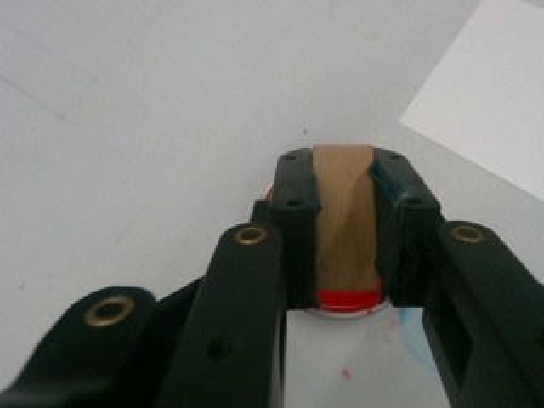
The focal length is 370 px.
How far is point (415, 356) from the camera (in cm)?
16.2
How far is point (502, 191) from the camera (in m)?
0.180
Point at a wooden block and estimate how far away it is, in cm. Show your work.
Pixel: (345, 218)
Endpoints: (343, 147), (348, 290)
Apparent size = √((348 - 343)² + (290 - 147)²) = 143 px
Actual size ≈ 3.9 cm
Depth = focal length · actual size / apparent size = 370 · 3.9 / 143 = 10.1 cm
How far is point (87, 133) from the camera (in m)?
0.212
